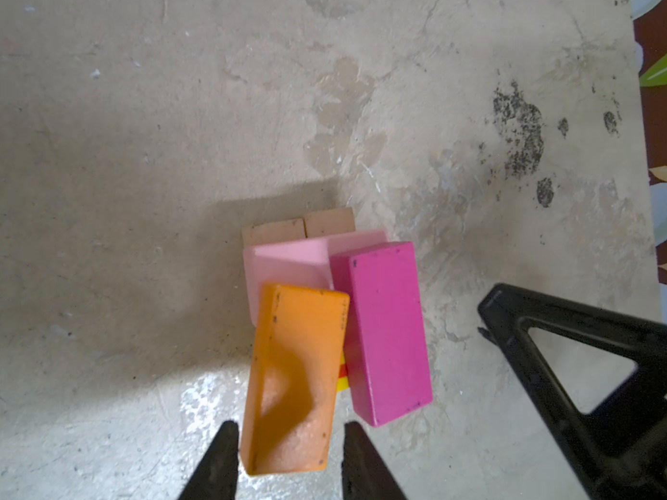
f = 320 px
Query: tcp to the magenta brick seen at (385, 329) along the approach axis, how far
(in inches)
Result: 1.3 inches
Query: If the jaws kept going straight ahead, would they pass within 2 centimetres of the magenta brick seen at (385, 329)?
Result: no
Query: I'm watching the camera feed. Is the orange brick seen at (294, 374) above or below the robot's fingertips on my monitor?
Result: above
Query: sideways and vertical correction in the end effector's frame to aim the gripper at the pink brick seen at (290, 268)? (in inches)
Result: 0.1 inches right; 1.2 inches up
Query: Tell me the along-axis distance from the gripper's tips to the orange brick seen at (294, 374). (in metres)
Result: 0.019 metres
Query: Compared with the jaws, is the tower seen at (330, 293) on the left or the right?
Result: right
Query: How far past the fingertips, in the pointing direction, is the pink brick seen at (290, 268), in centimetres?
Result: 4.5 centimetres
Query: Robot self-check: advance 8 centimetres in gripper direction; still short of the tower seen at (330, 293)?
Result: no
